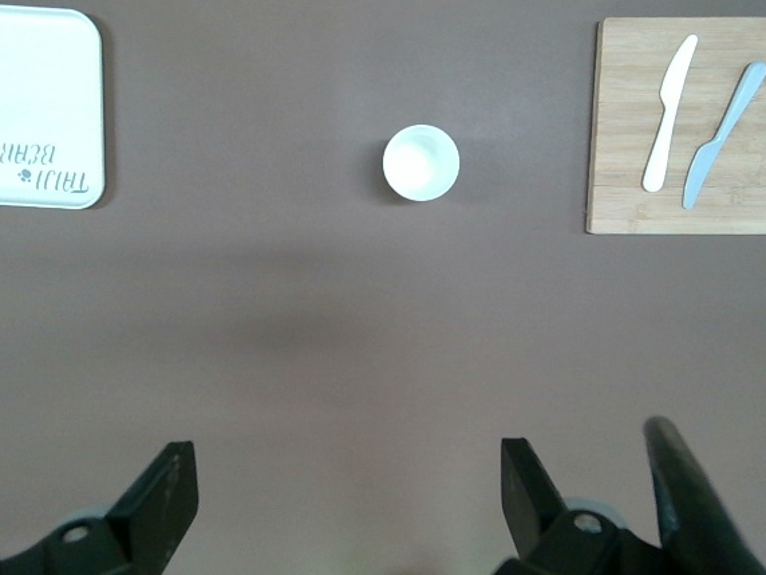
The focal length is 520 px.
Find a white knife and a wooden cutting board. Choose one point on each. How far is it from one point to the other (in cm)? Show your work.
White knife: pixel (675, 78), depth ≈ 57.1 cm
Wooden cutting board: pixel (755, 189), depth ≈ 59.0 cm
Difference across the image ≈ 15.9 cm
Depth difference = 59.0 - 57.1 = 1.9 cm
Distance = √(difference across the image² + depth difference²) = √(15.9² + 1.9²) = 16.0 cm
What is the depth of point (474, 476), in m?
0.66
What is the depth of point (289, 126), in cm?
59.6
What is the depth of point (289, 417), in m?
0.65
